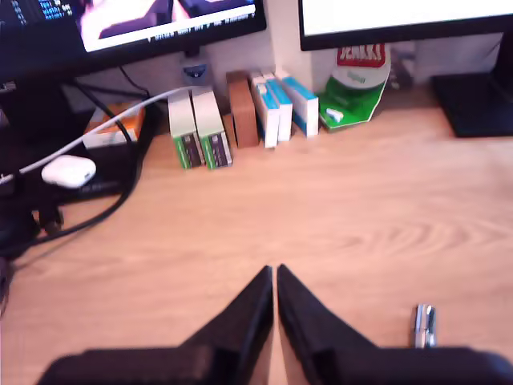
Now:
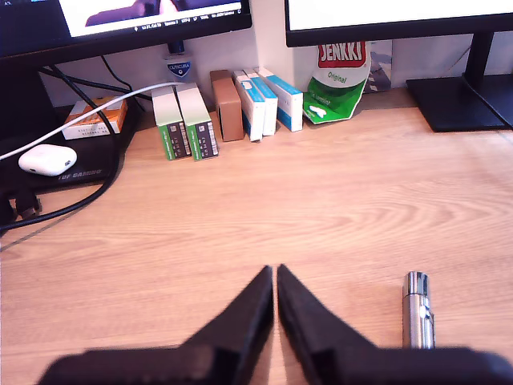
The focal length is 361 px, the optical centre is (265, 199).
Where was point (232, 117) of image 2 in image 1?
[246, 124]
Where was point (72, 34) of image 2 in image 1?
[87, 49]
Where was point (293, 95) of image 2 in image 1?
[309, 100]
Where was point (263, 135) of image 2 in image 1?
[278, 142]
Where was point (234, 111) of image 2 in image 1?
[248, 118]
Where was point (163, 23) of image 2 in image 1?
[176, 32]
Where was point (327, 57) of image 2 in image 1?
[346, 55]
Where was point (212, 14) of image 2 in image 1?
[225, 19]
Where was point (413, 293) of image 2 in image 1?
[419, 328]
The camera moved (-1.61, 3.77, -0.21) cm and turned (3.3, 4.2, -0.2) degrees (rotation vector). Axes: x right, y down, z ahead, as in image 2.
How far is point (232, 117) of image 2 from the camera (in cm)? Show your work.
Same point in image 1: (246, 124)
Lens distortion: small
Without the rotation = (246, 124) rotated by (-3.3, -4.2, 0.2) degrees = (220, 145)
Parallax in y = 145 − 117 = 28 px
Pixels from centre = 145 − 199 = -54 px
Depth = (focal length × move down − pixels from centre × move ahead) ÷ parallax = (361 × 3.77 − (-54) × (-0.21)) ÷ 28 = (1360.97 − 11.34) ÷ 28 = 1349.63 ÷ 28 = 48.2 cm
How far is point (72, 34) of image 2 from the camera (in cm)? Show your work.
Same point in image 1: (87, 49)
Lens distortion: small
Without the rotation = (87, 49) rotated by (-3.3, -4.2, 0.2) degrees = (58, 67)
Parallax in y = 67 − 34 = 33 px
Pixels from centre = 67 − 199 = -132 px
Depth = (focal length × move down − pixels from centre × move ahead) ÷ parallax = (361 × 3.77 − (-132) × (-0.21)) ÷ 33 = (1360.97 − 27.72) ÷ 33 = 1333.25 ÷ 33 = 40.4 cm
